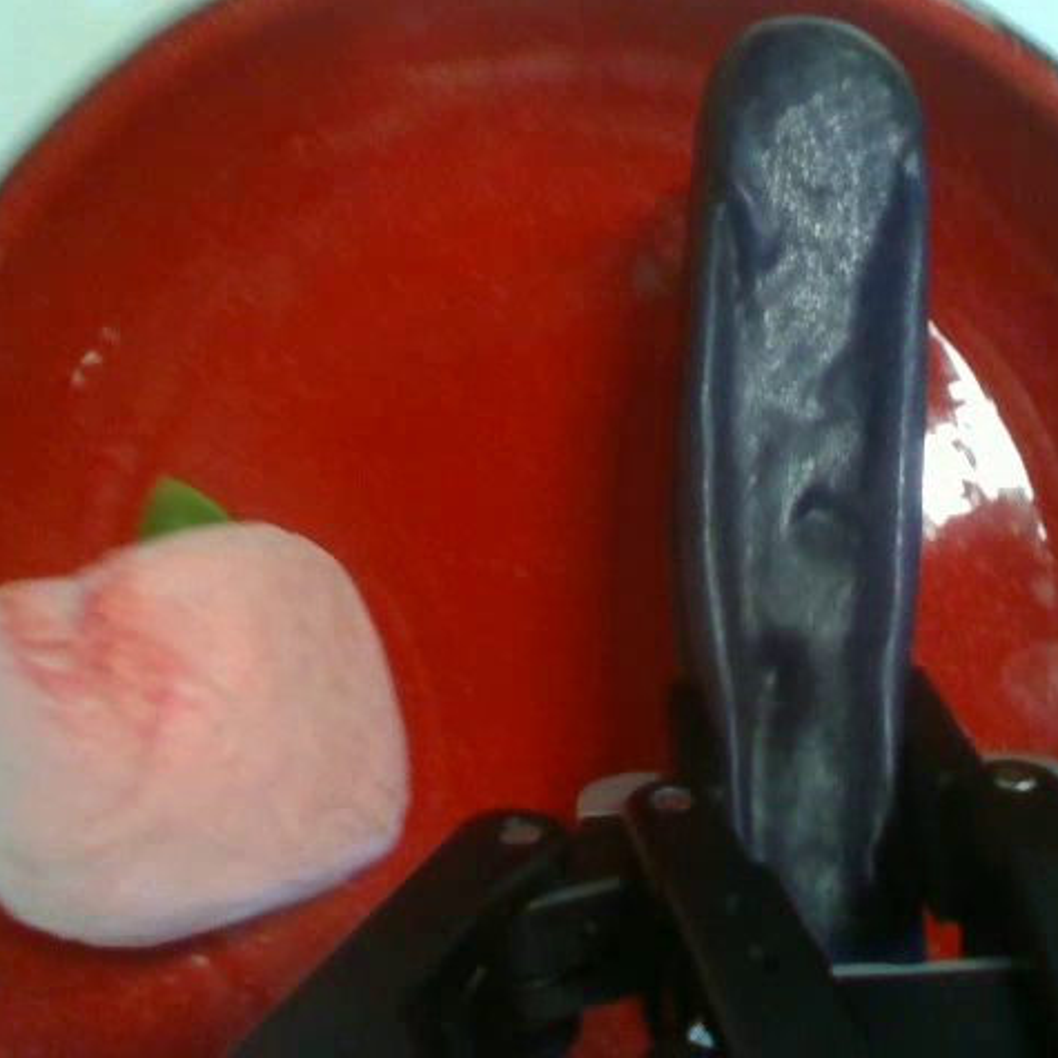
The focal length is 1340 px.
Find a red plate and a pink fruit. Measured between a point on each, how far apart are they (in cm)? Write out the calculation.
Red plate: pixel (337, 266), depth: about 25.7 cm
Pink fruit: pixel (163, 733), depth: about 18.4 cm
Gap in the image plane: about 7.9 cm
Depth gap = 25.7 - 18.4 = 7.3 cm
Straight-line distance = sqrt(gap in the image plane^2 + depth gap^2) = sqrt(7.9^2 + 7.3^2) = 10.8 cm
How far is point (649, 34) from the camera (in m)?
0.25
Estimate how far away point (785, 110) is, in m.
0.18
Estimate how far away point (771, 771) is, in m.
0.17
